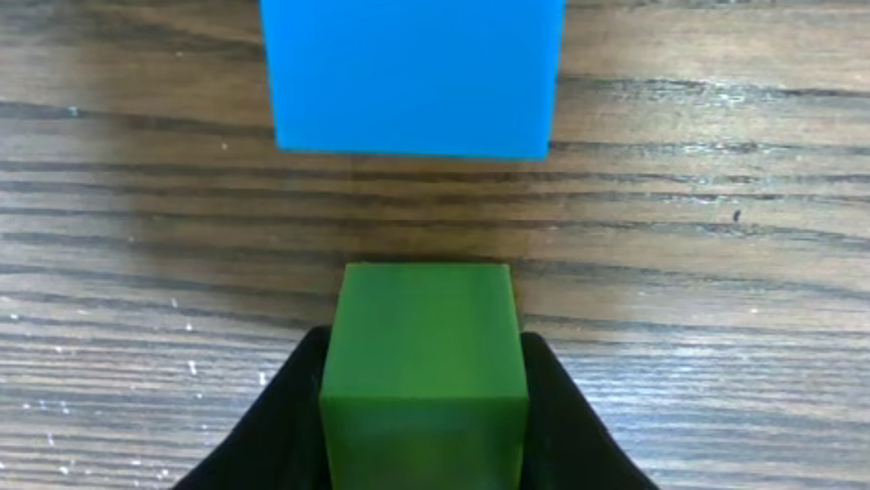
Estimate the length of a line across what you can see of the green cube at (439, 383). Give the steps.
Physical size: about 2.6 cm
Opposite edges: (320, 383), (527, 383)
Apparent size = 527 - 320 = 207 px
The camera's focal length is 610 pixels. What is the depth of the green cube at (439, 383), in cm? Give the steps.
Depth = focal length * physical size / apparent size = 610 * 2.6 / 207 = 7.7 cm
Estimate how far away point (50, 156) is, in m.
0.093
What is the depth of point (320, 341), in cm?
8.6
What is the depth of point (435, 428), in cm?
7.6
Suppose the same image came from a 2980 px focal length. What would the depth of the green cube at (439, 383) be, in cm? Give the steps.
Depth = focal length * physical size / apparent size = 2980 * 2.6 / 207 = 37.4 cm
